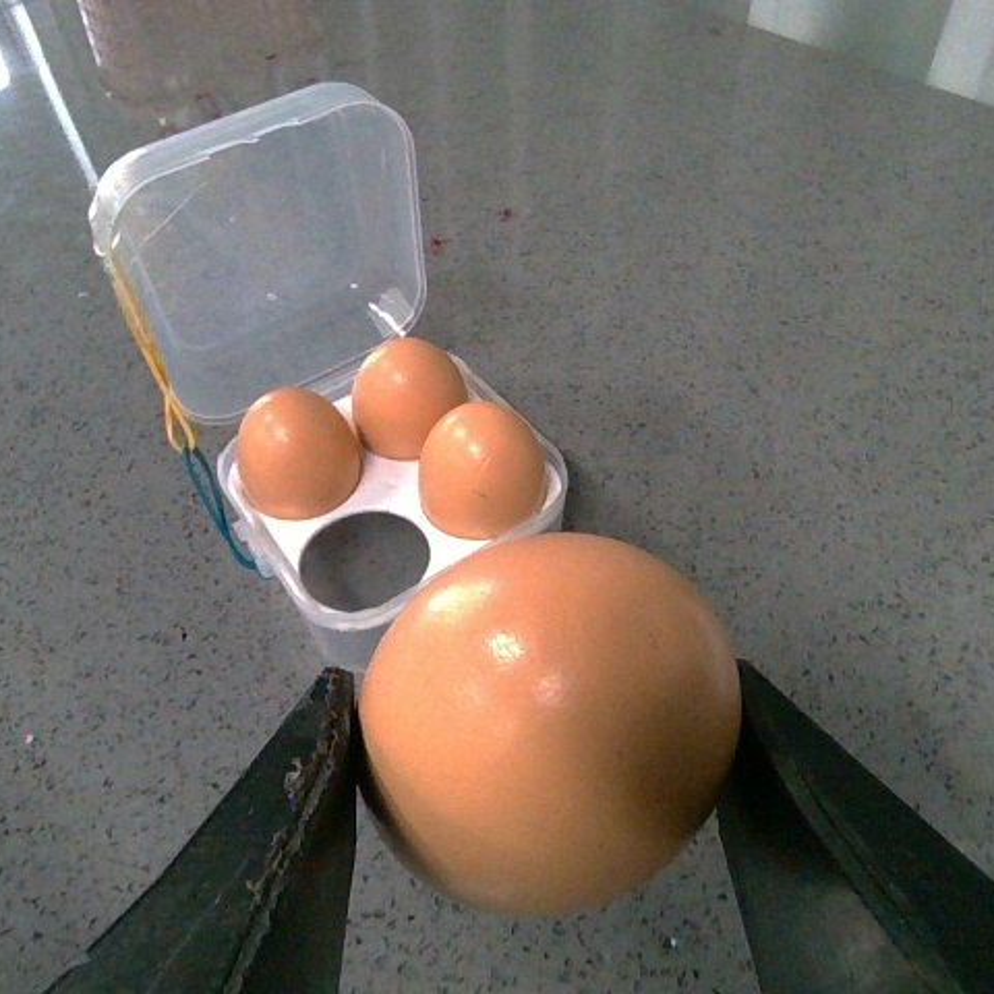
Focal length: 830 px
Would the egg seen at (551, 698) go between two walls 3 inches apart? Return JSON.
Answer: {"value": true}
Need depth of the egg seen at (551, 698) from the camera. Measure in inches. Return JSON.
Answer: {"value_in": 3.0}
